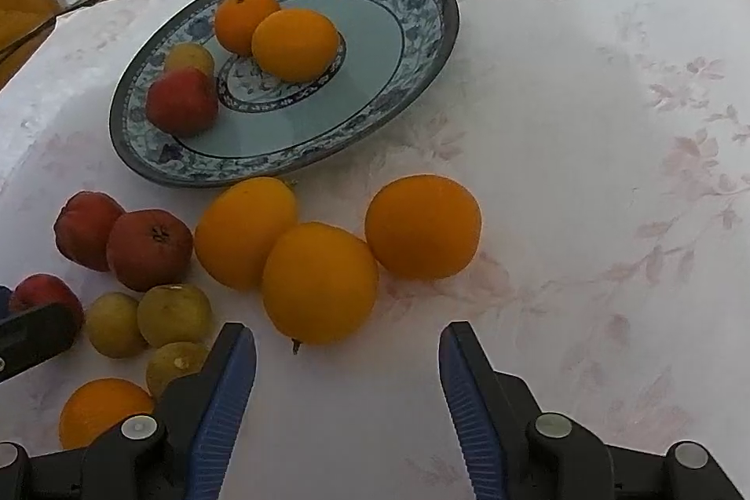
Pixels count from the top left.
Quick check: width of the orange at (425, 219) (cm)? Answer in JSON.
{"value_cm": 3.4}
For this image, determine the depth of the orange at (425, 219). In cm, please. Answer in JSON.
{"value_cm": 13.3}
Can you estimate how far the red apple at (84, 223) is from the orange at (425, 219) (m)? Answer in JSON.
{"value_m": 0.124}
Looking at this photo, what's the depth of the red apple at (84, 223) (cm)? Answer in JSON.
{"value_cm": 16.4}
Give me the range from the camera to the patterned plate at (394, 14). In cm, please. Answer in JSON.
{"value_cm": 22.6}
